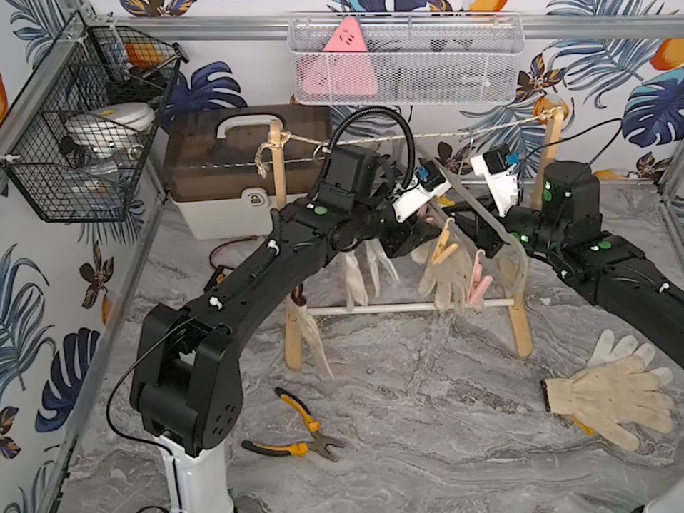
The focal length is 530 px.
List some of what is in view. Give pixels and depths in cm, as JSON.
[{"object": "beige glove right side", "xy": [612, 397], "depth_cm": 90.4}, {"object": "white object in basket", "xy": [113, 128], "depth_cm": 81.1}, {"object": "black wire basket", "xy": [76, 145], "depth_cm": 84.6}, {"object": "yellow handled pliers", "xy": [318, 442], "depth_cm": 85.8}]
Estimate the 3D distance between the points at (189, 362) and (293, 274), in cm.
47.8
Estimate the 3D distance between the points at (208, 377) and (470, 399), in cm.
55.3
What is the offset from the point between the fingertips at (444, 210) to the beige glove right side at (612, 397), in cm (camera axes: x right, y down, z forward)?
29.5, 31.1, 9.6
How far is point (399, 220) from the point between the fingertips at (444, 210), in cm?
8.5
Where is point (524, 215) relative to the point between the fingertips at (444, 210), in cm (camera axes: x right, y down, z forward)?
9.9, 1.3, -8.7
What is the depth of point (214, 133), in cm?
102.6
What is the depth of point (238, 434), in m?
0.880
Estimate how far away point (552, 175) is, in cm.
65.6
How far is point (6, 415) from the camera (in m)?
0.775
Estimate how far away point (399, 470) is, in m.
0.845
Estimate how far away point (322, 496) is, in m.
0.819
